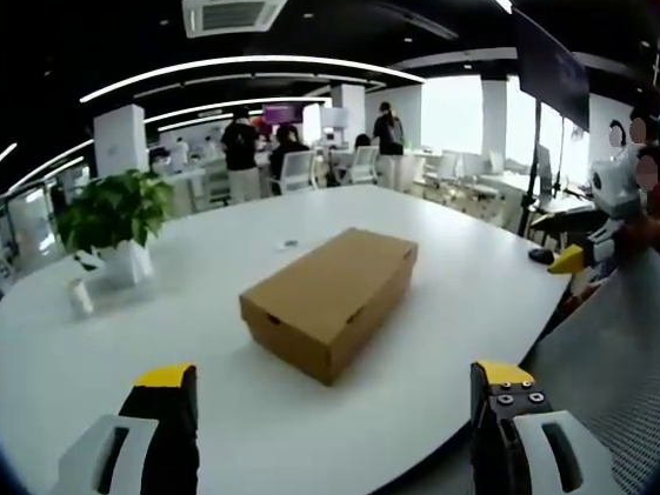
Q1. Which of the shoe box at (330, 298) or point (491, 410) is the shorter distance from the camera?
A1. Point (491, 410).

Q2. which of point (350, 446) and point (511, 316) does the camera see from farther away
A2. Point (511, 316).

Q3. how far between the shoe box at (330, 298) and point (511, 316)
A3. 0.351 m.

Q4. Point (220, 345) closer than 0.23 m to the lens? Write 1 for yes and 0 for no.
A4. 0

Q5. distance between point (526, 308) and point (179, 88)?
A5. 6.448 m.

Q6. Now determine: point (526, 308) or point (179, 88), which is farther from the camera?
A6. Point (179, 88).

